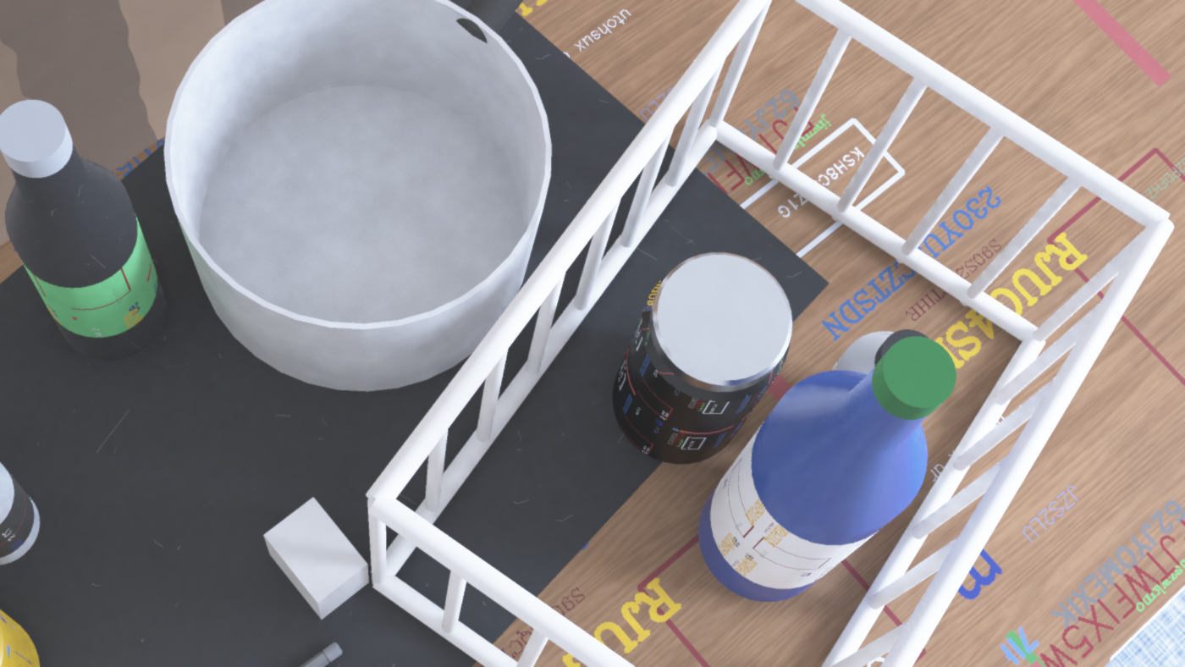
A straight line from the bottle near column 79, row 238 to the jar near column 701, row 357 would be 30.4 centimetres long.
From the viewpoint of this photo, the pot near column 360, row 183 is 99.8 centimetres away.
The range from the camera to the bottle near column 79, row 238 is 80.6 centimetres.
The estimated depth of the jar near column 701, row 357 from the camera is 83.2 centimetres.
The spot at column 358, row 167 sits 100.1 centimetres from the camera.
